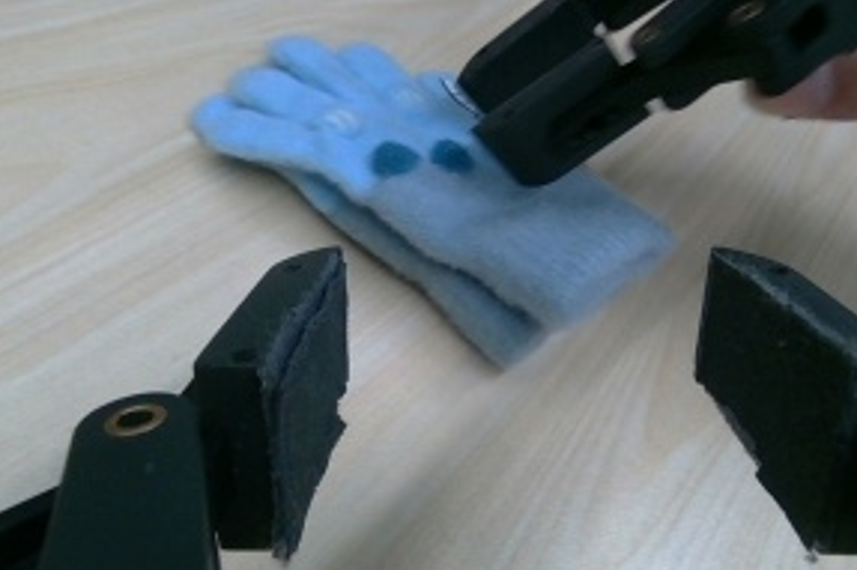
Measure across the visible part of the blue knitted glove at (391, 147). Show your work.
True size ≈ 12.7 cm
Endpoints: (252, 72), (630, 276)
Size in pixels = √((630 - 252)² + (276 - 72)²) = 430 px
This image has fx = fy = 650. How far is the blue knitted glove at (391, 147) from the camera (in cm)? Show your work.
Distance from the camera = focal length · true size / size in pixels = 650 · 12.7 / 430 = 19.2 cm
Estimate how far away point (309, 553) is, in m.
0.131
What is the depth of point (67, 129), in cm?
18.1
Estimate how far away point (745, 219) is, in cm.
25.7
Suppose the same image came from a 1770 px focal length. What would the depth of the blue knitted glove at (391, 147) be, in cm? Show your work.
Distance from the camera = focal length · true size / size in pixels = 1770 · 12.7 / 430 = 52.3 cm
